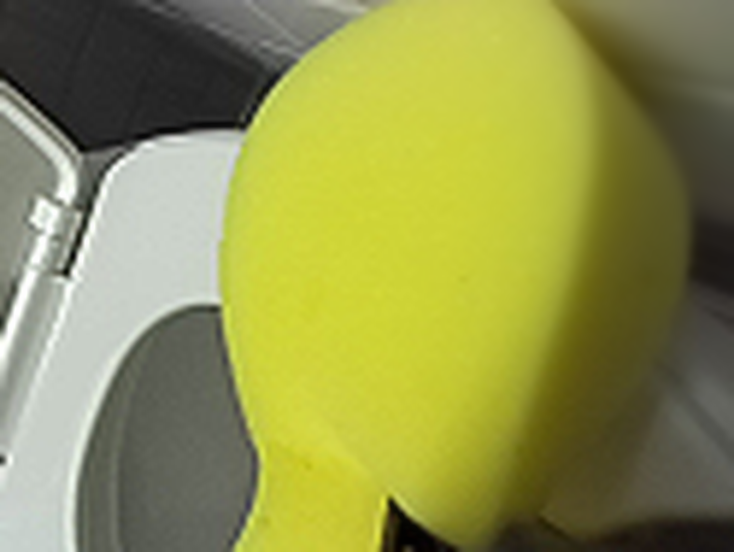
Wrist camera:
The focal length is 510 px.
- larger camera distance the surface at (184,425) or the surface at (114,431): surface at (184,425)
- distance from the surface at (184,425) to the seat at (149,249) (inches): 6.3
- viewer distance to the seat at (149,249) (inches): 11.6
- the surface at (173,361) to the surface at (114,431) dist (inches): 2.3
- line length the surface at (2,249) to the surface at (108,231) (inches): 2.8
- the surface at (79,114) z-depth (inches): 21.6
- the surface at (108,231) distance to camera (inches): 12.3
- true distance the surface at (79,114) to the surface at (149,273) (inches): 14.1
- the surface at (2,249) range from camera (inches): 12.5
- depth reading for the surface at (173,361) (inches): 13.7
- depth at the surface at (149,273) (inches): 11.6
